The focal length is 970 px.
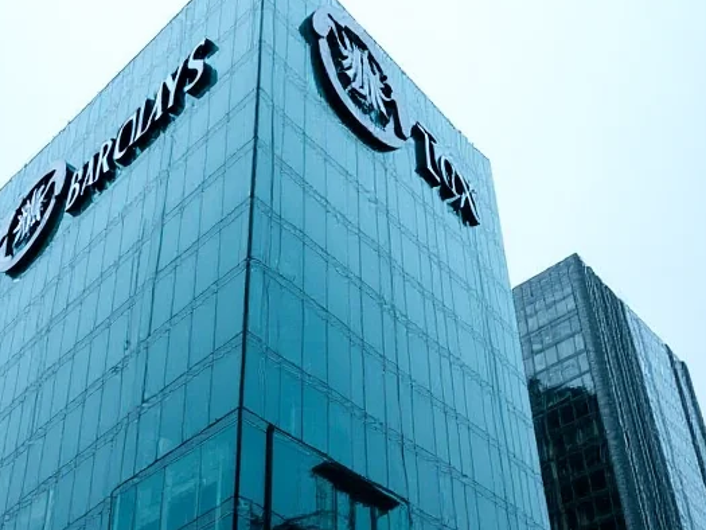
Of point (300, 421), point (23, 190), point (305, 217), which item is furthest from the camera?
point (23, 190)

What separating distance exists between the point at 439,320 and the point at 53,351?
20264mm

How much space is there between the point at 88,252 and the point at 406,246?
17.1 meters

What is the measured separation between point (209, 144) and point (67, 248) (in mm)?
14364

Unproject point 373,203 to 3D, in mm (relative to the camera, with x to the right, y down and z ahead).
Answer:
(1031, -3147, 49731)

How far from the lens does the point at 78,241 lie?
5327 centimetres

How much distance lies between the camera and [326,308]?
134ft

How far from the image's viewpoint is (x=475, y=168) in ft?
224

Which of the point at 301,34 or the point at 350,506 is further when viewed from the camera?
the point at 301,34

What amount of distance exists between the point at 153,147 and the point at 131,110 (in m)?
6.02

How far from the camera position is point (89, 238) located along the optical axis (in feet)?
171

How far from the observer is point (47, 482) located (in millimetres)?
43539

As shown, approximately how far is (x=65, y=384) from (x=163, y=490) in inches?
550

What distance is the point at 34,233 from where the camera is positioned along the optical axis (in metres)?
58.1

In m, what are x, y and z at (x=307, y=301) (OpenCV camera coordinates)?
(-1.88, 1.52, 39.82)

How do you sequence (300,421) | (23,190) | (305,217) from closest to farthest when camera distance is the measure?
(300,421) → (305,217) → (23,190)

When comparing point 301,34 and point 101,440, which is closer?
point 101,440

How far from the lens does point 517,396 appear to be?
57248 mm

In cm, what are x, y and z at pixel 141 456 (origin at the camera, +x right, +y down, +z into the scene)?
(-820, 745, 3744)

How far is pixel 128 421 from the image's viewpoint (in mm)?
39453

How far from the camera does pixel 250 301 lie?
36.6 meters

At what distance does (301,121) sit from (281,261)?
9.24 meters

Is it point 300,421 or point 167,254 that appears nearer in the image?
point 300,421
